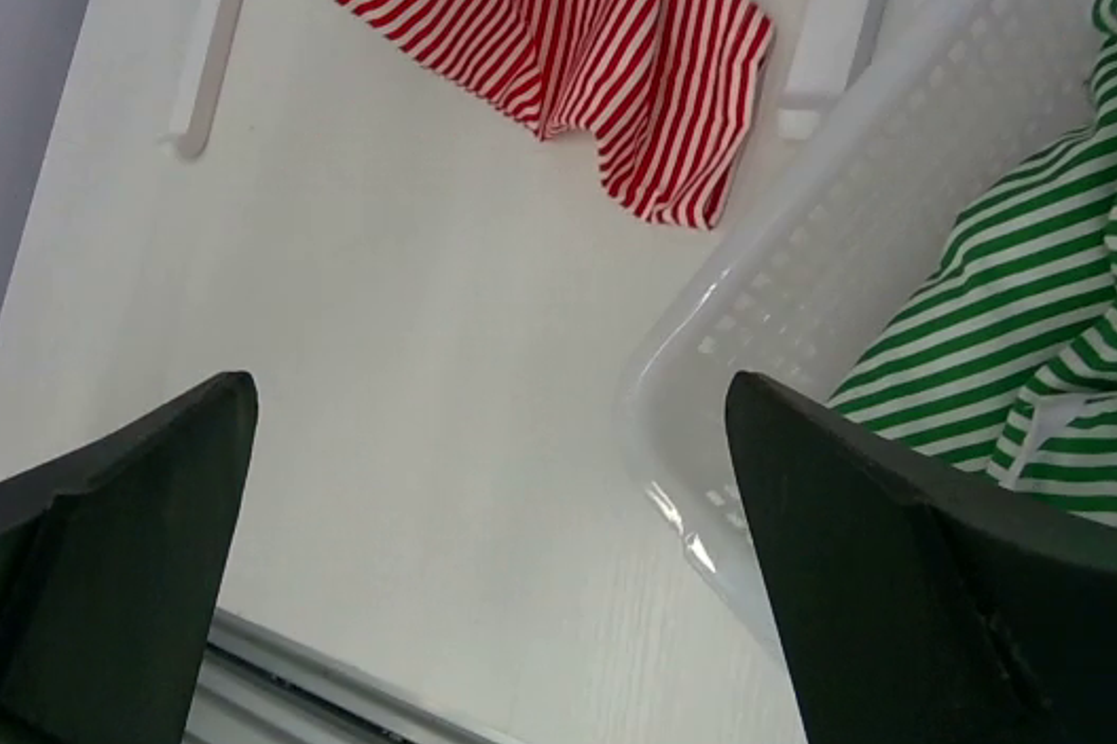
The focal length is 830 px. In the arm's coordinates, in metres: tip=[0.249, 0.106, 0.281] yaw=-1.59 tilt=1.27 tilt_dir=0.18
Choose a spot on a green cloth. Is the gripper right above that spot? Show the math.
Green cloth: pixel (1020, 368)
Spot straight below the gripper: (824, 488)
Gap right in the picture ≈ 0.082 m
Gap up in the picture ≈ 0.034 m
Picture right, in the arm's axes = (cos(yaw), sin(yaw)) = (cos(-1.59), sin(-1.59)) = (-0.019, -1.000)
Picture up, in the arm's axes = (-sin(yaw), cos(yaw)) = (1.000, -0.019)
Move = gap right × picture right + gap up × picture up = 0.082 × (-0.019, -1.000) + 0.034 × (1.000, -0.019) = (0.032, -0.083) m
Goal = tip + move = (0.249, 0.106) + (0.032, -0.083) = (0.281, 0.023) m
Length of the move = √(0.032² + (-0.083)²) = 0.089 m
Lined up (within 0.02 m)? 0.089 ≥ 0.02, so no
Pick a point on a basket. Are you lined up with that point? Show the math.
Basket: pixel (978, 87)
Spot straight below the gripper: (824, 488)
Gap right in the picture ≈ 0.088 m
Gap up in the picture ≈ 0.134 m
Picture right, in the arm's axes = (cos(yaw), sin(yaw)) = (cos(-1.59), sin(-1.59)) = (-0.019, -1.000)
Picture up, in the arm's axes = (-sin(yaw), cos(yaw)) = (1.000, -0.019)
Move = gap right × picture right + gap up × picture up = 0.088 × (-0.019, -1.000) + 0.134 × (1.000, -0.019) = (0.132, -0.091) m
Goal = tip + move = (0.249, 0.106) + (0.132, -0.091) = (0.381, 0.015) m
Length of the move = √(0.132² + (-0.091)²) = 0.160 m
Lined up (within 0.02 m)? 0.160 ≥ 0.02, so no
